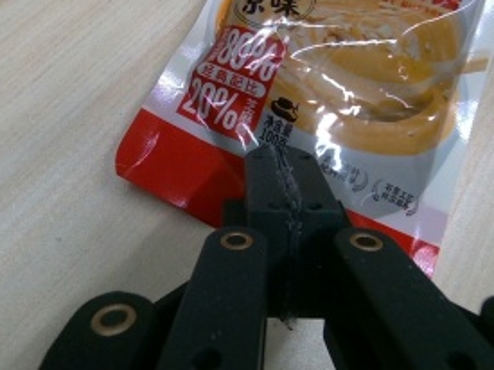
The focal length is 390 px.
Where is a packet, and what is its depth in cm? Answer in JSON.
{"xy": [327, 63], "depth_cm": 10.8}
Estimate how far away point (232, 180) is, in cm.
9.7
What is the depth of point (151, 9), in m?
0.130
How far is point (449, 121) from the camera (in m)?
0.121
